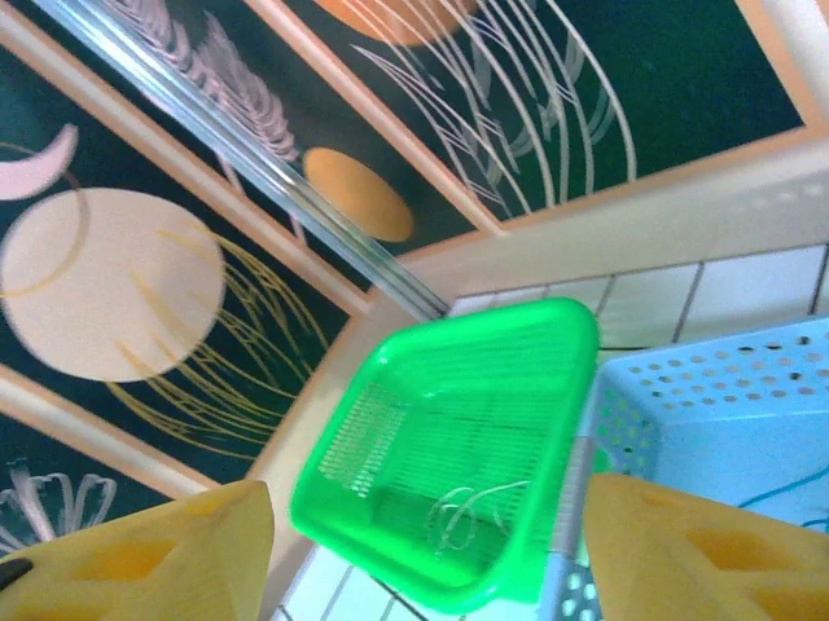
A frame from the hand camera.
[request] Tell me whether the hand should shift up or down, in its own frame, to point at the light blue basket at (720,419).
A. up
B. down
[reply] B
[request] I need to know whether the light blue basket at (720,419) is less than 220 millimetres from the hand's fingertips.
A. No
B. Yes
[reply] A
